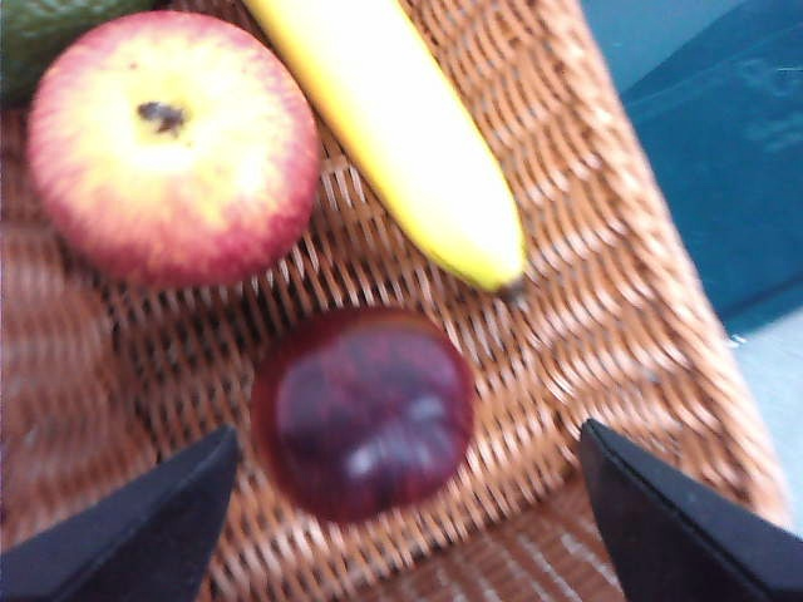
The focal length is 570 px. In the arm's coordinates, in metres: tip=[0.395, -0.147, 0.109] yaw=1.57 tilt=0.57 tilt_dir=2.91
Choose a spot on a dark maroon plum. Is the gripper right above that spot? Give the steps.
Dark maroon plum: pixel (364, 414)
Going straight down, the gripper lands at: (407, 436)
Gap right in the picture ~ -0.010 m
Gap up in the picture ~ 0.005 m
Picture right, in the arm's axes = (cos(yaw), sin(yaw)) = (cos(1.57), sin(1.57)) = (0.001, 1.000)
Picture up, in the arm's axes = (-sin(yaw), cos(yaw)) = (-1.000, 0.001)
Move = gap right * picture right + gap up * picture up = -0.010 * (0.001, 1.000) + 0.005 * (-1.000, 0.001) = (-0.005, -0.010) m
New position = tip + move = (0.395, -0.147) + (-0.005, -0.010) = (0.390, -0.157) m
Length of the move = sqrt((-0.005)**2 + (-0.010)**2) = 0.011 m
Lined up (within 0.02 m)? 0.011 < 0.02, so yes
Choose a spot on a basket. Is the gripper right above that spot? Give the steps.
Basket: pixel (121, 373)
Going straight down, the gripper lands at: (407, 436)
Gap right in the picture ~ -0.082 m
Gap up in the picture ~ 0.019 m
Picture right, in the arm's axes = (cos(yaw), sin(yaw)) = (cos(1.57), sin(1.57)) = (0.001, 1.000)
Picture up, in the arm's axes = (-sin(yaw), cos(yaw)) = (-1.000, 0.001)
Move = gap right * picture right + gap up * picture up = -0.082 * (0.001, 1.000) + 0.019 * (-1.000, 0.001) = (-0.019, -0.082) m
New position = tip + move = (0.395, -0.147) + (-0.019, -0.082) = (0.376, -0.229) m
Length of the move = sqrt((-0.019)**2 + (-0.082)**2) = 0.084 m
Lined up (within 0.02 m)? 0.084 >= 0.02, so no
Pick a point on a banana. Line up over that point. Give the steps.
Banana: pixel (360, 62)
Going straight down, the gripper lands at: (407, 436)
Gap right in the picture ~ -0.011 m
Gap up in the picture ~ 0.105 m
Picture right, in the arm's axes = (cos(yaw), sin(yaw)) = (cos(1.57), sin(1.57)) = (0.001, 1.000)
Picture up, in the arm's axes = (-sin(yaw), cos(yaw)) = (-1.000, 0.001)
Move = gap right * picture right + gap up * picture up = -0.011 * (0.001, 1.000) + 0.105 * (-1.000, 0.001) = (-0.105, -0.011) m
New position = tip + move = (0.395, -0.147) + (-0.105, -0.011) = (0.290, -0.158) m
Length of the move = sqrt((-0.105)**2 + (-0.011)**2) = 0.106 m
Lined up to begin with (within 0.02 m)? 0.106 >= 0.02, so no
